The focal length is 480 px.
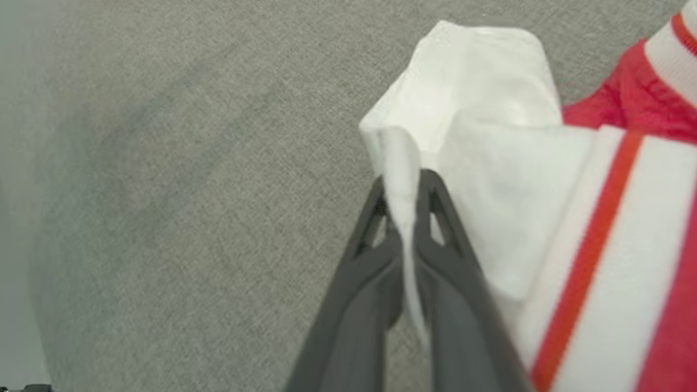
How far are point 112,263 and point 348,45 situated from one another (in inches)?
5.57

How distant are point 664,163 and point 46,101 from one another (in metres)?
0.350

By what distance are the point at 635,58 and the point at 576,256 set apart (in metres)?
0.090

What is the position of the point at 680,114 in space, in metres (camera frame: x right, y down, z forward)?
(0.094, -0.023, 0.125)

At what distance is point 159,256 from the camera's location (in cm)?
20.6

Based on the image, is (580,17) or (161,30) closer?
(580,17)

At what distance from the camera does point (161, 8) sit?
309 mm

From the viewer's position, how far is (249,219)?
0.629ft

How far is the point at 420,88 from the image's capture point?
0.146 meters

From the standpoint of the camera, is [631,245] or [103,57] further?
[103,57]

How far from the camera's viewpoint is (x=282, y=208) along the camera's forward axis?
0.613 feet

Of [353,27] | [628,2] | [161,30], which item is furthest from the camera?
[161,30]

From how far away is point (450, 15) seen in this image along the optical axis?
7.92 inches

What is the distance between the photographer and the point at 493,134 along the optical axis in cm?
10.3

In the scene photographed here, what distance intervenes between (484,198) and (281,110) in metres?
0.134

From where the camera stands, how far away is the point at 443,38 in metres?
0.154

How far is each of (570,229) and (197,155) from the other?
0.585 ft

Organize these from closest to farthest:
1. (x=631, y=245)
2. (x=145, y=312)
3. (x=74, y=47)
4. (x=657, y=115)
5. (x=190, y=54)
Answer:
(x=631, y=245) < (x=657, y=115) < (x=145, y=312) < (x=190, y=54) < (x=74, y=47)

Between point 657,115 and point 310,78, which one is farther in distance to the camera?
point 310,78

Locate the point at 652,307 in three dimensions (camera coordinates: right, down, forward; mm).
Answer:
(53, 20, 81)

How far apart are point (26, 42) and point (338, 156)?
12.94 inches

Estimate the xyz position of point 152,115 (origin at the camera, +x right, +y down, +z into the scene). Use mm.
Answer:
(-101, -42, 256)

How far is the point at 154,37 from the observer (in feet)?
0.962
